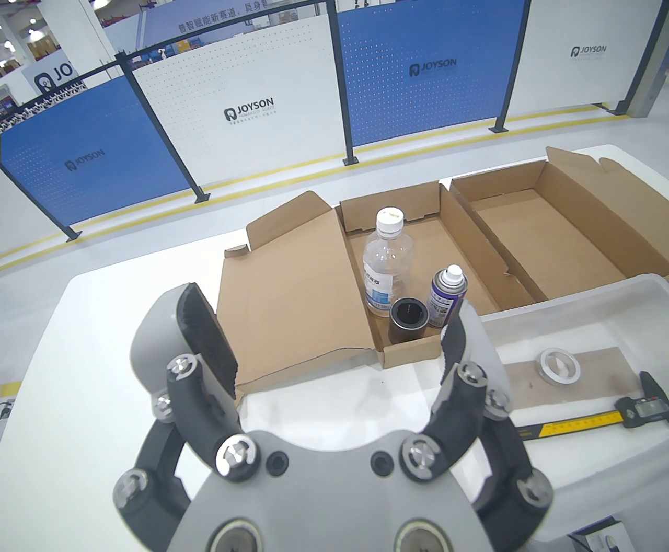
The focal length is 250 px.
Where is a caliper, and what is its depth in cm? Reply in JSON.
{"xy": [591, 421], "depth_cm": 27.1}
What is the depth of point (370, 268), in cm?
32.7
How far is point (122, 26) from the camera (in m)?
1.534
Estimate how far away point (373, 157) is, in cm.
229.1
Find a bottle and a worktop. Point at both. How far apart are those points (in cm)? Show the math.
Bottle: pixel (385, 261), depth ≈ 30.5 cm
Worktop: pixel (105, 340), depth ≈ 48.1 cm
Offset across the image ≈ 53.7 cm
Depth offset = 48.1 - 30.5 = 17.6 cm
Total distance = sqrt(offset across the image^2 + depth offset^2) = sqrt(53.7^2 + 17.6^2) = 56.5 cm
